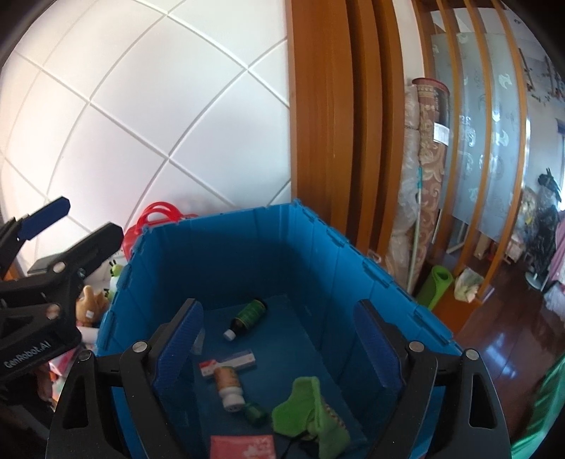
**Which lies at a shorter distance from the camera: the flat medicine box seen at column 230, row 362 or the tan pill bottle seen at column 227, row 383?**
the tan pill bottle

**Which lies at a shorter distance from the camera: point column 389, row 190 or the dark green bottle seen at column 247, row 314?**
the dark green bottle seen at column 247, row 314

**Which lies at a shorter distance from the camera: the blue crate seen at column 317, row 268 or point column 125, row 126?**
the blue crate seen at column 317, row 268

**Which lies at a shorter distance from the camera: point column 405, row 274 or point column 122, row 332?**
point column 122, row 332

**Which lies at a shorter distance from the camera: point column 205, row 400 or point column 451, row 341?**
point column 451, row 341

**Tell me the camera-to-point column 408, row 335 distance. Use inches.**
about 9.0 inches

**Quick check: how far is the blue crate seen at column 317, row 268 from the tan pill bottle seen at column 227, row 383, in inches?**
about 12.5 inches

